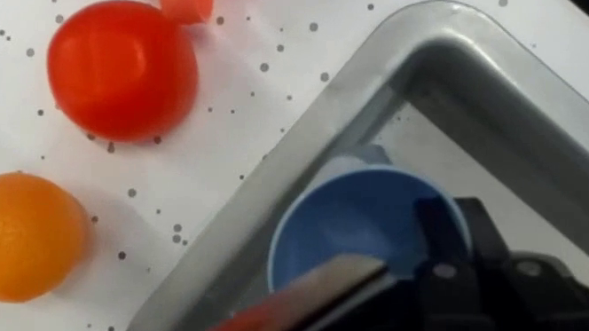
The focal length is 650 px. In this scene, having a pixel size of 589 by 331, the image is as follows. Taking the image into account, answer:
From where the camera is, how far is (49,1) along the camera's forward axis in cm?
24.0

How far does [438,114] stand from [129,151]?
130 millimetres

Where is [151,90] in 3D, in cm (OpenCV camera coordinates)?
(-4.3, -2.3, 20.3)

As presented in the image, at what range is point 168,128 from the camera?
22.0 cm

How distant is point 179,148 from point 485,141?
132 millimetres

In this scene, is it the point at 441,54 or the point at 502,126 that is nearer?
the point at 441,54

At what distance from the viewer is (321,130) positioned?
224mm

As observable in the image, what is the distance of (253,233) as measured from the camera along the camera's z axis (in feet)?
0.757

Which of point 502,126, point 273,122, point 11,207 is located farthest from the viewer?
point 502,126

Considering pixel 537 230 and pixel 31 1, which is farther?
pixel 537 230

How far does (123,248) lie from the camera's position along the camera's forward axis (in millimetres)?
238

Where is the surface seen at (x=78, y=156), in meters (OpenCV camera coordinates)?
(-0.077, -0.003, 0.240)

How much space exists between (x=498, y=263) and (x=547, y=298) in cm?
1.7

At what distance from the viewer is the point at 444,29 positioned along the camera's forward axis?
0.218 metres

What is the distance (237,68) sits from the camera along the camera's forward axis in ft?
0.762

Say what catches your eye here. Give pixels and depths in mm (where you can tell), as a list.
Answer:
- blue cup (351, 228)
- red ball (121, 70): 201 mm
- orange (11, 236): 209 mm

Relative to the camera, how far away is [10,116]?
24.3 cm

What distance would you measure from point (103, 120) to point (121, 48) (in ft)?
0.075
